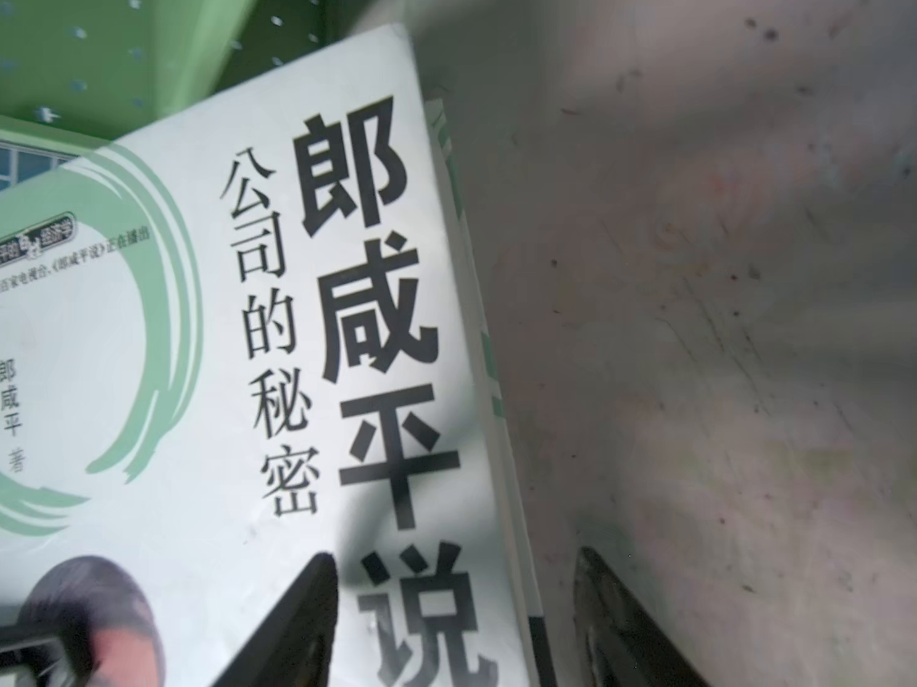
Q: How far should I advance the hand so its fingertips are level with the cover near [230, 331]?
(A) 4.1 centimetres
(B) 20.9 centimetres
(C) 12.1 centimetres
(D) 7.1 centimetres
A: (A)
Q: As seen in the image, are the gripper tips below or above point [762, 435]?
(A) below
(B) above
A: (A)
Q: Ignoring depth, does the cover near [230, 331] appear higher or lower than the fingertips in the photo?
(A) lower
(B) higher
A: (B)
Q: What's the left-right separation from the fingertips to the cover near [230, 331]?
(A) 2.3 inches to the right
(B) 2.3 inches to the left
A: (B)
